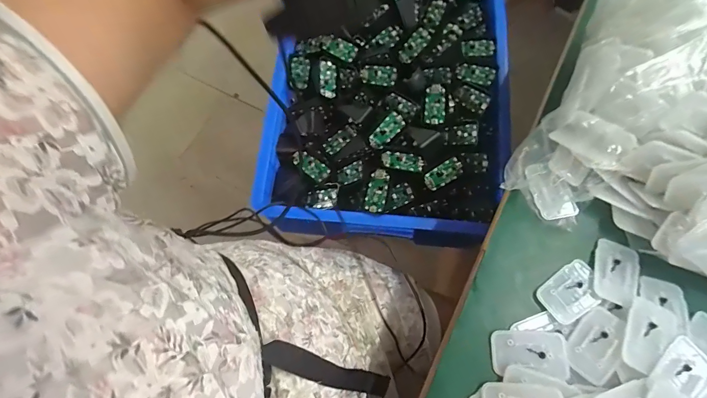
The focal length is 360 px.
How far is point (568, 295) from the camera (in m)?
0.376
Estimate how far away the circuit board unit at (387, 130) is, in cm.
57.0
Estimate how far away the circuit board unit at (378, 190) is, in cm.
54.9
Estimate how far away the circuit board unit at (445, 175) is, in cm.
56.9
